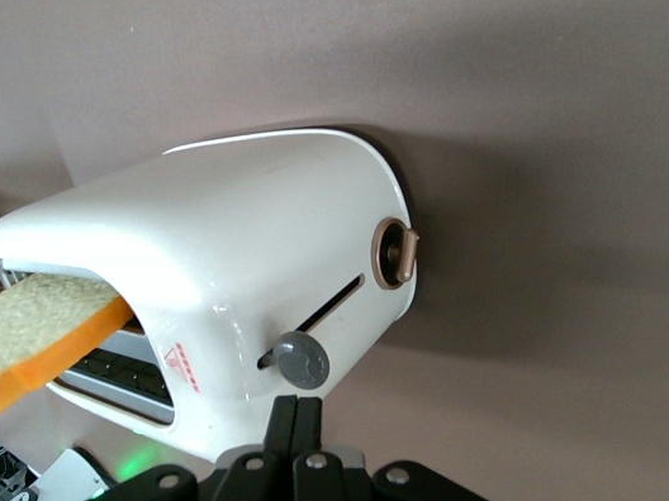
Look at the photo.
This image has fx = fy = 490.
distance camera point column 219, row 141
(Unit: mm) 347 mm.
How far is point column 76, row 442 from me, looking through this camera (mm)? 911 mm.
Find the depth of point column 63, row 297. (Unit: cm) 24.3 cm.
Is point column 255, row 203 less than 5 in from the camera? No.
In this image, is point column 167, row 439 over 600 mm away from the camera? No.
